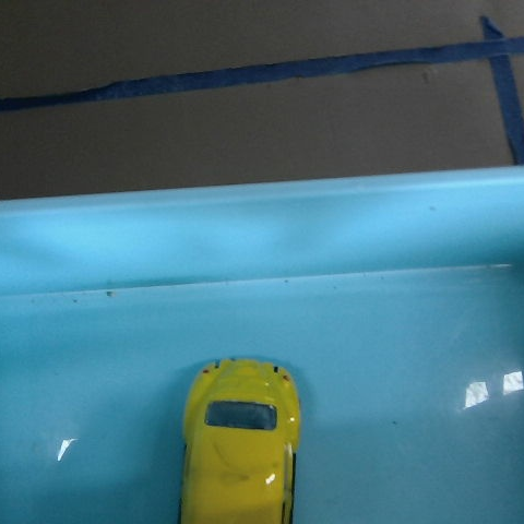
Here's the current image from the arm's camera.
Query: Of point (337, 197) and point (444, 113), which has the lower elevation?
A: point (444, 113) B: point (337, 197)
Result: A
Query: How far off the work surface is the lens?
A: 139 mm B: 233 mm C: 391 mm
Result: B
